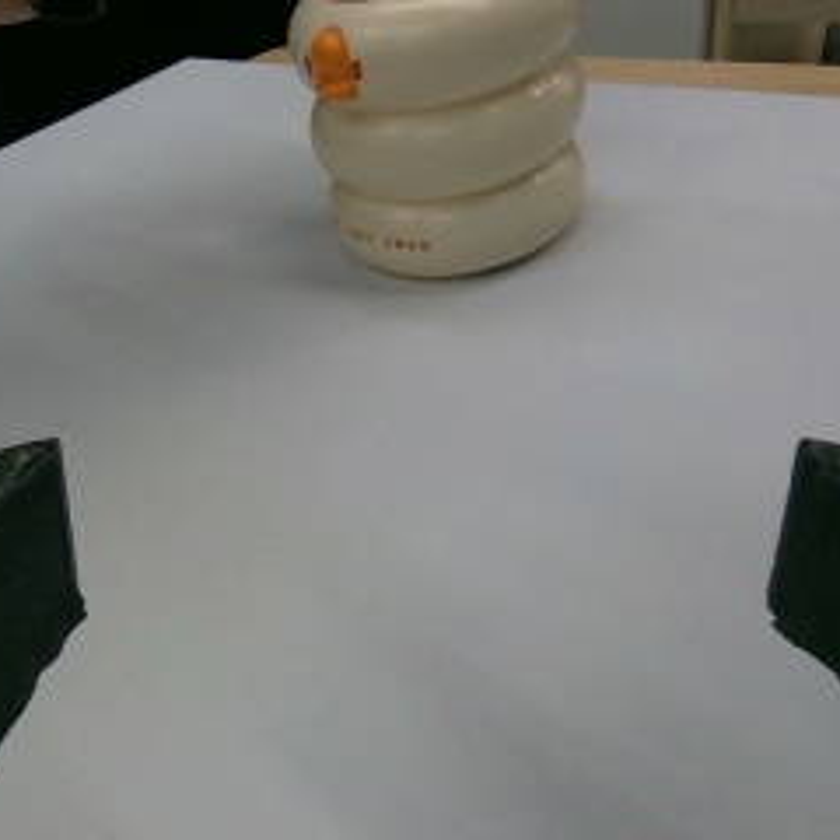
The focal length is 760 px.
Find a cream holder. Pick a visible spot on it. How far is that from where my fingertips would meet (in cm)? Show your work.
Where the fingertips would meet: pixel (411, 478), depth ≈ 11.2 cm
Cream holder: pixel (442, 78), depth ≈ 23.9 cm
Ahead = object depth - fingertip depth = 23.9 - 11.2 = 12.7 cm
Right of the fingertips ≈ 2.0 cm
Down from the fingertips ≈ -11.7 cm
Distance = √(ahead² + right² + down²) = √(12.7² + 2.0² + (-11.7)²) = 17.4 cm
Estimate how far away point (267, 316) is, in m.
0.300
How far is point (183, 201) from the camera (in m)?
0.405
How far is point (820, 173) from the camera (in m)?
0.299
